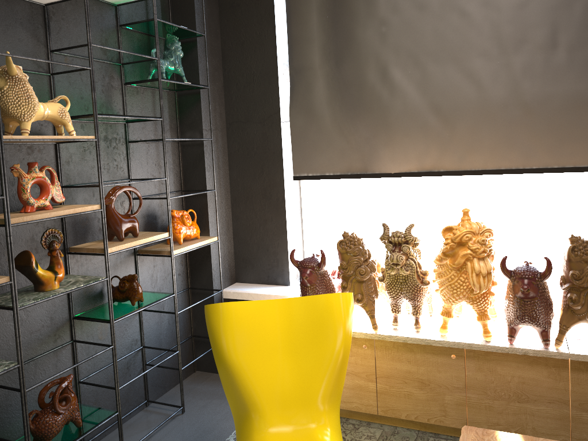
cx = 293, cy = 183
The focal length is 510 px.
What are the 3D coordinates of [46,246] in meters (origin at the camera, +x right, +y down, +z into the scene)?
(-1.12, 0.28, 2.29)

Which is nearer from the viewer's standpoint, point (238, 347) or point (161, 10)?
point (238, 347)

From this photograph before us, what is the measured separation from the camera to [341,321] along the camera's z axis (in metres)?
2.13

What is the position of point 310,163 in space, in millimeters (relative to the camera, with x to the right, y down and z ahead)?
(110, -137, 3413)

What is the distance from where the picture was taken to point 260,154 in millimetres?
3557

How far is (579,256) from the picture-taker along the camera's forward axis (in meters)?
2.22

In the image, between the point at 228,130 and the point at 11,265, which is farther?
the point at 228,130

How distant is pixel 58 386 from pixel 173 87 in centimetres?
183

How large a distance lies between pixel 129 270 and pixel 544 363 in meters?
2.24

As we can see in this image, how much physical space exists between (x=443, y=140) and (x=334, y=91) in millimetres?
771

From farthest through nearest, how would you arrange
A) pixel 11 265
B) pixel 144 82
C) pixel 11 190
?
pixel 144 82 → pixel 11 190 → pixel 11 265

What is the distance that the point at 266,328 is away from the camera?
214 cm

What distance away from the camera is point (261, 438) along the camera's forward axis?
6.49ft

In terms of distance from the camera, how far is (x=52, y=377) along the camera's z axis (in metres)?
2.16

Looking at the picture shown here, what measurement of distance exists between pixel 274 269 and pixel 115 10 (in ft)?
6.40

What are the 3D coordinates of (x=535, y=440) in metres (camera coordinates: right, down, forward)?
(0.96, 1.02, 2.01)

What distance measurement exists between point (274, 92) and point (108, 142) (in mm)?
1169

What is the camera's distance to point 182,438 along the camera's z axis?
2.72 m

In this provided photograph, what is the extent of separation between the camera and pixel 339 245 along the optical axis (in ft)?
8.72

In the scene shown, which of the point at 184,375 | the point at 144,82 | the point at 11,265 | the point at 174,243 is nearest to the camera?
the point at 11,265

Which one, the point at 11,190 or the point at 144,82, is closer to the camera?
the point at 11,190

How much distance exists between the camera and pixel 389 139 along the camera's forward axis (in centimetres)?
315

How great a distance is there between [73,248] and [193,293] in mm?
1133
